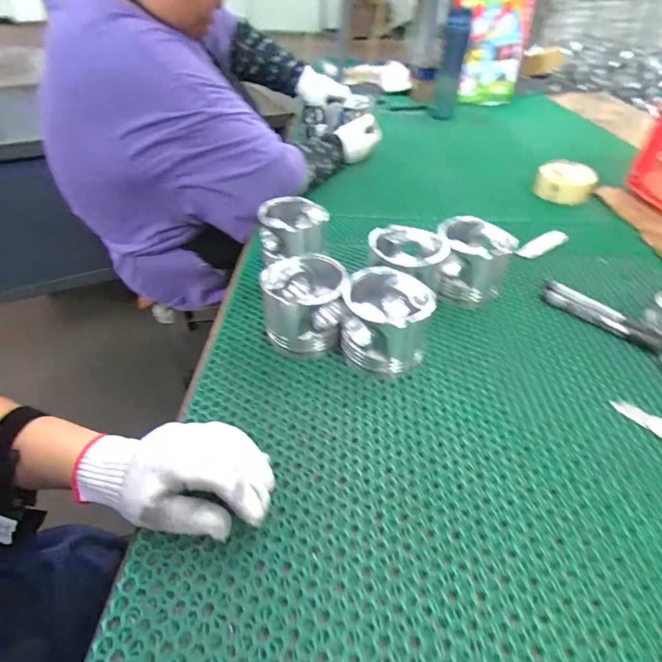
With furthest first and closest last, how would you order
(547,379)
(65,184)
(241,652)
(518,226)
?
(65,184) → (518,226) → (547,379) → (241,652)

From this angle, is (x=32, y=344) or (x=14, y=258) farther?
(x=32, y=344)

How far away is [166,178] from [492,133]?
1.126 metres

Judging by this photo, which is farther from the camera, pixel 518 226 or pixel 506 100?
pixel 506 100

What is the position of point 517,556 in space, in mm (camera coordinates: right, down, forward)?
(147, 178, 309)

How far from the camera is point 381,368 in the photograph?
1.399 feet

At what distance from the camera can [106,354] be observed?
1399 mm

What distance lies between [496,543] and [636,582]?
0.101 m

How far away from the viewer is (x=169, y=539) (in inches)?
12.31

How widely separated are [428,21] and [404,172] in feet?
2.140

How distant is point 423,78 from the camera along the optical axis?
55.40 inches

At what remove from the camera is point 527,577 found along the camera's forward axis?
29.8 centimetres

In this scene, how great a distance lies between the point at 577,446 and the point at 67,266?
4.580 feet

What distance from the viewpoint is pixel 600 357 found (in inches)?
18.42

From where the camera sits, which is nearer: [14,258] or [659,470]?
[659,470]

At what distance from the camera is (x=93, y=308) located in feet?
4.363

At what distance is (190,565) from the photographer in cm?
30.3

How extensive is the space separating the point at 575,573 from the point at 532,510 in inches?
1.95

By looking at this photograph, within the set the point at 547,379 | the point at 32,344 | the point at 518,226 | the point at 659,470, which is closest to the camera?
the point at 659,470

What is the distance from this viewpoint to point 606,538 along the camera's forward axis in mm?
319

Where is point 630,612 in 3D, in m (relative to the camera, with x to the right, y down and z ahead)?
(0.215, 0.203, 0.282)

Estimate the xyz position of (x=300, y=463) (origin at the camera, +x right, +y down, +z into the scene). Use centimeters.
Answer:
(-2.8, 12.3, 36.4)

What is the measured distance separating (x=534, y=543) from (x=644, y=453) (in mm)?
158
